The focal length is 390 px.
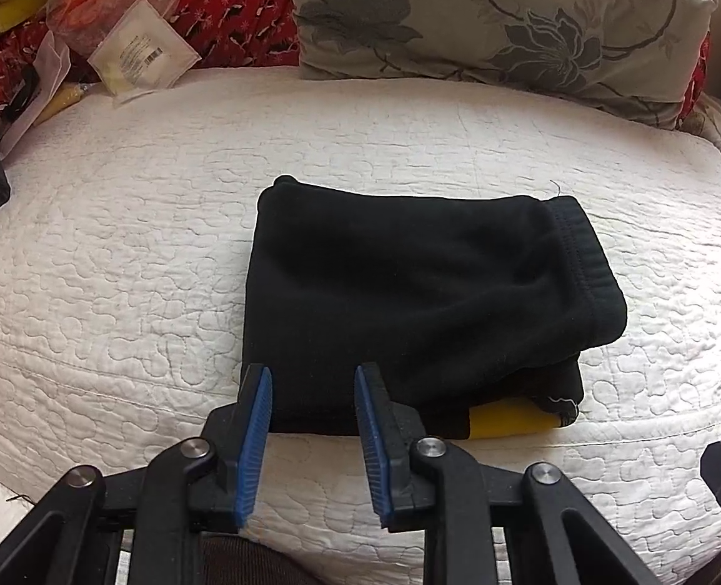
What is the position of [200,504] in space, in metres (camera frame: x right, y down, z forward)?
(-0.030, 0.042, 0.062)

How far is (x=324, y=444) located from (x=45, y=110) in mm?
694

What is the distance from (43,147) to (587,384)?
0.699 metres

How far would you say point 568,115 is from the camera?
0.422 m

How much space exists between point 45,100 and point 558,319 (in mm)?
671

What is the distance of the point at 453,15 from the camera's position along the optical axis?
0.391 meters

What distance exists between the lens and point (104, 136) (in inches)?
15.41

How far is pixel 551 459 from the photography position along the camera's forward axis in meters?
0.197

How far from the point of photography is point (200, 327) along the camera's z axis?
22.9 centimetres

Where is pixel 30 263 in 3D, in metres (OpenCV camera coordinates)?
(-0.296, -0.024, 0.253)

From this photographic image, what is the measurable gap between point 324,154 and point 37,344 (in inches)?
11.90

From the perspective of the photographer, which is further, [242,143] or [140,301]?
[242,143]

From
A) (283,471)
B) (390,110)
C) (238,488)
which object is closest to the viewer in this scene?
(238,488)

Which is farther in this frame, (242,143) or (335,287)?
(242,143)

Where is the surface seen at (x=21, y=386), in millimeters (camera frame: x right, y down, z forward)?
(-263, 80, 210)

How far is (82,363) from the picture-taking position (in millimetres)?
218

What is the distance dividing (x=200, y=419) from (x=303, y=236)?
0.124 metres

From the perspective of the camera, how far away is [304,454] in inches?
7.85

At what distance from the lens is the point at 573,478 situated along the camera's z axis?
7.51 inches

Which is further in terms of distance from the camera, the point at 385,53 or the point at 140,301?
the point at 385,53

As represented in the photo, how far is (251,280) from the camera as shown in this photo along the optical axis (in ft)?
0.708

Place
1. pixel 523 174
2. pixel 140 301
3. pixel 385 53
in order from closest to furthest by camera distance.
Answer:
1. pixel 140 301
2. pixel 523 174
3. pixel 385 53

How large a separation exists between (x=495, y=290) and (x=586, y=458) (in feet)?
0.421
